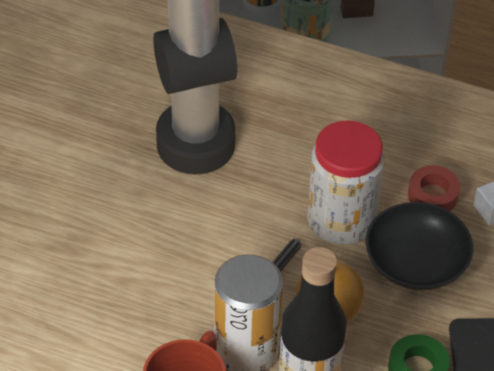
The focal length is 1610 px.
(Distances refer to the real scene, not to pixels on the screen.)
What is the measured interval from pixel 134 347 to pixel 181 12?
34.3cm

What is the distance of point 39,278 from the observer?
66.78 inches

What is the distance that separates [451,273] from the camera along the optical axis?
1697 millimetres

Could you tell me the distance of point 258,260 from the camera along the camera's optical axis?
1564mm

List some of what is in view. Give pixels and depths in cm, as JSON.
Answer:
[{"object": "can", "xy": [248, 312], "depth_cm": 153.5}, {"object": "jar", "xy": [345, 182], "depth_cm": 164.8}]

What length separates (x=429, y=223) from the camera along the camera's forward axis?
1.738m

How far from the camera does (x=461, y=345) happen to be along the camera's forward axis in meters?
1.642

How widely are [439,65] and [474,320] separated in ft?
3.817

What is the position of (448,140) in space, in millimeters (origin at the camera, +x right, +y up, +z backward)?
(229, 51, -1831)

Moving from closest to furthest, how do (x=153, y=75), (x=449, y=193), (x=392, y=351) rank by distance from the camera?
1. (x=392, y=351)
2. (x=449, y=193)
3. (x=153, y=75)

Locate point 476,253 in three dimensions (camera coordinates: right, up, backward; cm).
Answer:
(24.6, -7.2, -172.8)

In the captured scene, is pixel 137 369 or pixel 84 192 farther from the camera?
pixel 84 192

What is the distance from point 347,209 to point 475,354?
199 mm

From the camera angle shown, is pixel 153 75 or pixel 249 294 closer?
pixel 249 294

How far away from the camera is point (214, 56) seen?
167.7cm

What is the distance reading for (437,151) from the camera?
1.819 metres

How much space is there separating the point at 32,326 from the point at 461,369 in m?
0.441

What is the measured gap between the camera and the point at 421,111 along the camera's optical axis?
1.858m
